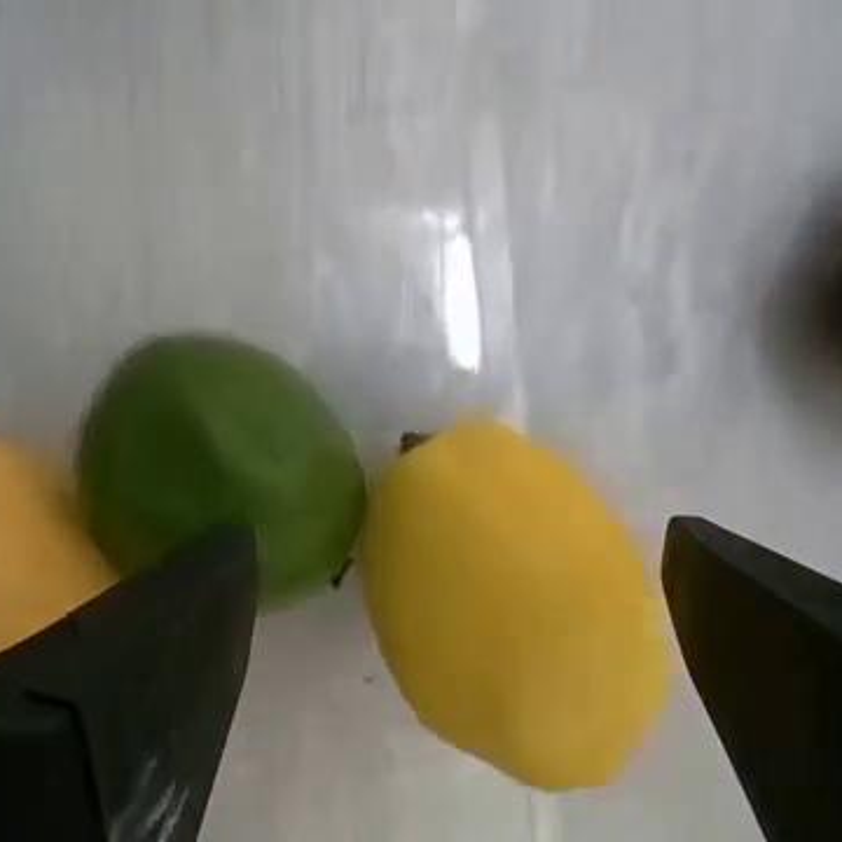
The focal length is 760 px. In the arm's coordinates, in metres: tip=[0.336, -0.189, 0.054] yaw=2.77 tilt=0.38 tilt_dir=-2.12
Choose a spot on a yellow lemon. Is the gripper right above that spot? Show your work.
Yellow lemon: at (518, 597)
Going straight down, the gripper lands at: (436, 532)
Gap right in the picture ≈ 0.013 m
Gap up in the picture ≈ -0.010 m
Picture right, in the arm's axes = (cos(yaw), sin(yaw)) = (cos(2.77), sin(2.77)) = (-0.932, 0.363)
Picture up, in the arm's axes = (-sin(yaw), cos(yaw)) = (-0.363, -0.932)
Move = gap right · picture right + gap up · picture up = 0.013 · (-0.932, 0.363) + (-0.010) · (-0.363, -0.932) = (-0.008, 0.014) m
Goal = tip + move = (0.336, -0.189) + (-0.008, 0.014) = (0.328, -0.175) m
Length of the move = √((-0.008)² + 0.014²) = 0.016 m
Lined up (within 0.02 m)? 0.016 < 0.02, so yes
